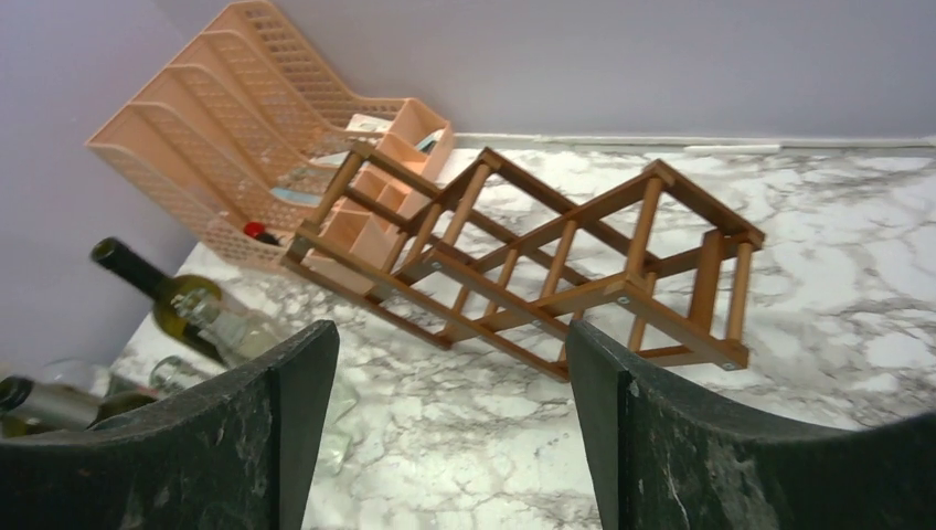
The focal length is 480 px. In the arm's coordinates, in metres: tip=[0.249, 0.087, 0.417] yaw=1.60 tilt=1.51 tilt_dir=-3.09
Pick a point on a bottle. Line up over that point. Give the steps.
Bottle: at (112, 254)
Where the gripper would land: (579, 523)
Error right in the image ≈ -0.367 m
Error up in the image ≈ 0.192 m
Image right, in the arm's axes = (cos(yaw), sin(yaw)) = (cos(1.60), sin(1.60)) = (-0.029, 1.000)
Image up, in the arm's axes = (-sin(yaw), cos(yaw)) = (-1.000, -0.029)
Move = error right × image right + error up × image up = -0.367 × (-0.029, 1.000) + 0.192 × (-1.000, -0.029) = (-0.181, -0.373) m
Target = tip + move = (0.249, 0.087) + (-0.181, -0.373) = (0.068, -0.286) m
Length of the move = √((-0.181)² + (-0.373)²) = 0.415 m
Already lined up (within 0.02 m)? 0.415 ≥ 0.02, so no
